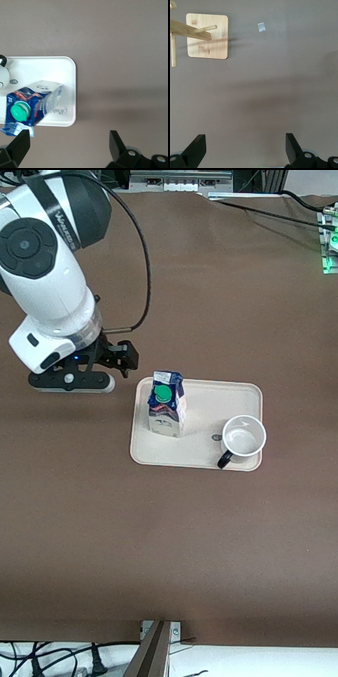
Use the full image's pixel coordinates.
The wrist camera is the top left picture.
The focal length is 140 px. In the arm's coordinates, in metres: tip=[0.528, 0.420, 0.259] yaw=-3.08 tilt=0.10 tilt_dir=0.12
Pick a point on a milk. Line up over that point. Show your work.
Milk: at (34, 105)
Where the gripper would land: (84, 93)
Gap right in the image ~ -0.079 m
Gap up in the image ~ 0.013 m, after correcting for the viewing angle (in raw pixels, the point is below the landing spot)
Image right, in the arm's axes = (cos(yaw), sin(yaw)) = (cos(-3.08), sin(-3.08)) = (-0.998, -0.062)
Image up, in the arm's axes = (-sin(yaw), cos(yaw)) = (0.062, -0.998)
Move = gap right * image right + gap up * image up = -0.079 * (-0.998, -0.062) + 0.013 * (0.062, -0.998) = (0.080, -0.008) m
Target = tip + move = (0.528, 0.420) + (0.080, -0.008) = (0.608, 0.412) m
Length of the move = sqrt(0.080**2 + (-0.008)**2) = 0.080 m
Lined up before moving (within 0.02 m)? 0.080 >= 0.02, so no
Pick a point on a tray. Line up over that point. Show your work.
Tray: at (62, 70)
Where the gripper would land: (84, 93)
Gap right in the image ~ -0.068 m
Gap up in the image ~ 0.072 m
Image right, in the arm's axes = (cos(yaw), sin(yaw)) = (cos(-3.08), sin(-3.08)) = (-0.998, -0.062)
Image up, in the arm's axes = (-sin(yaw), cos(yaw)) = (0.062, -0.998)
Move = gap right * image right + gap up * image up = -0.068 * (-0.998, -0.062) + 0.072 * (0.062, -0.998) = (0.072, -0.068) m
Target = tip + move = (0.528, 0.420) + (0.072, -0.068) = (0.600, 0.352) m
Length of the move = sqrt(0.072**2 + (-0.068)**2) = 0.099 m
Lined up before moving (within 0.02 m)? 0.099 >= 0.02, so no
